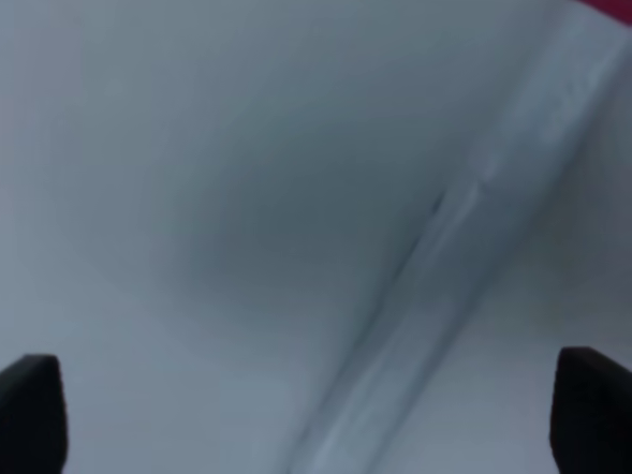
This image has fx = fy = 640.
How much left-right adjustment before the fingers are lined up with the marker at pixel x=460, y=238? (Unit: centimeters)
right: 3.1

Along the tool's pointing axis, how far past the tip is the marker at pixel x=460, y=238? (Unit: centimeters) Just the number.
2.2

